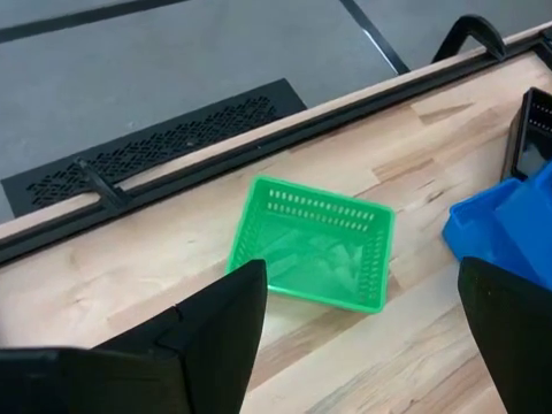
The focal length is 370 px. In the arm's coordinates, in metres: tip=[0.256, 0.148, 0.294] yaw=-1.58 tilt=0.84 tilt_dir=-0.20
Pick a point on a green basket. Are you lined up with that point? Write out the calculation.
Green basket: pixel (319, 231)
Going straight down, the gripper lands at: (276, 362)
Offset right in the image ~ 0.041 m
Offset up in the image ~ 0.145 m
Image right, in the arm's axes = (cos(yaw), sin(yaw)) = (cos(-1.58), sin(-1.58)) = (-0.009, -1.000)
Image up, in the arm's axes = (-sin(yaw), cos(yaw)) = (1.000, -0.009)
Move = offset right * image right + offset up * image up = 0.041 * (-0.009, -1.000) + 0.145 * (1.000, -0.009) = (0.145, -0.042) m
Target = tip + move = (0.256, 0.148) + (0.145, -0.042) = (0.401, 0.106) m
Distance to move = sqrt(0.145**2 + (-0.042)**2) = 0.151 m
Lined up (within 0.02 m)? 0.151 >= 0.02, so no
